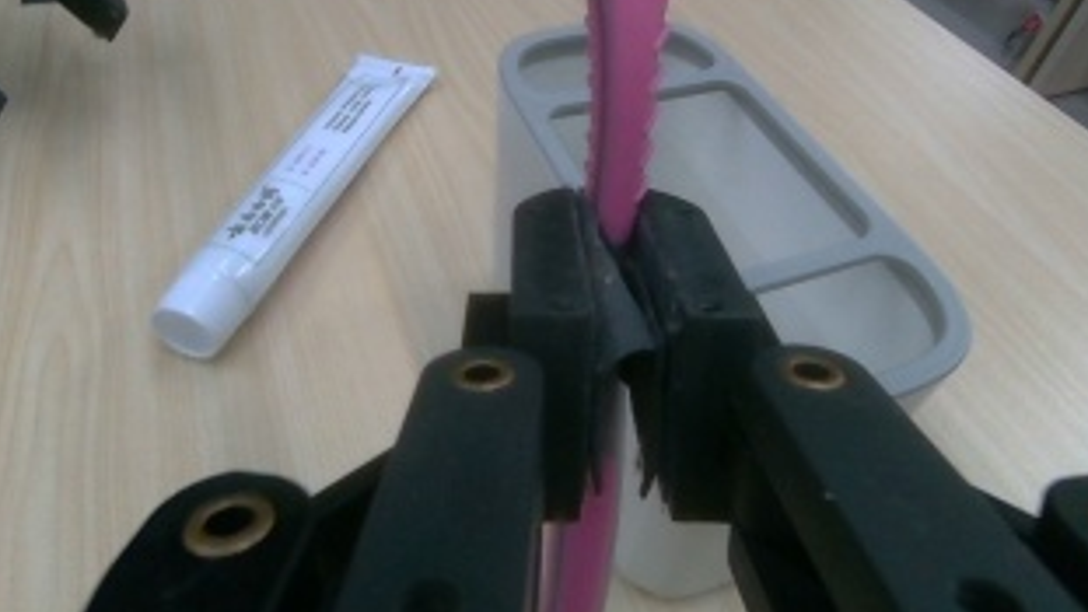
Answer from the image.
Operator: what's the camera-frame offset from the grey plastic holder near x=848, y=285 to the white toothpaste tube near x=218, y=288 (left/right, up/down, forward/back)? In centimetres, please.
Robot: left by 19.4 cm, down by 0.9 cm and forward by 6.9 cm
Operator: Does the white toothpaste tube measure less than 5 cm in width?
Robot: yes
